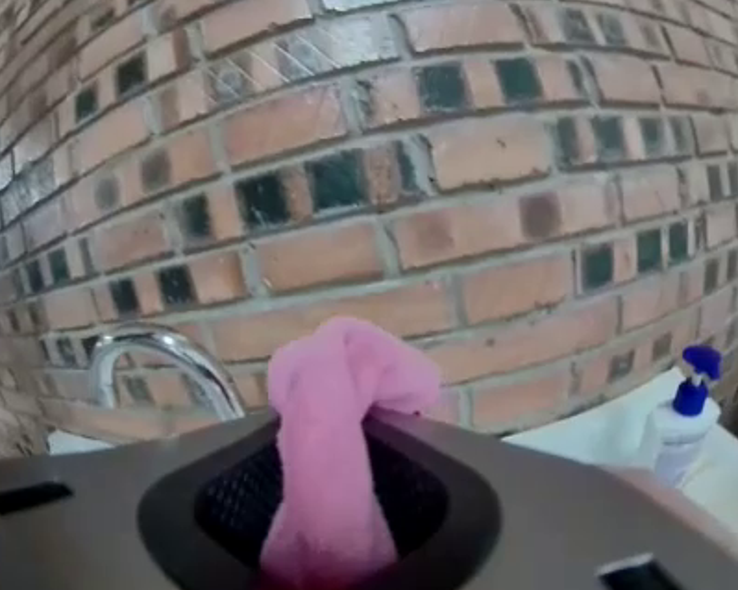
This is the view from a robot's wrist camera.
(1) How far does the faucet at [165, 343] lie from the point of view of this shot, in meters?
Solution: roughly 0.173 m
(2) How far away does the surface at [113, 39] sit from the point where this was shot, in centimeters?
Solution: roughly 15.8 cm
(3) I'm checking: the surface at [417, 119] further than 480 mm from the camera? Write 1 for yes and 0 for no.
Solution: 0
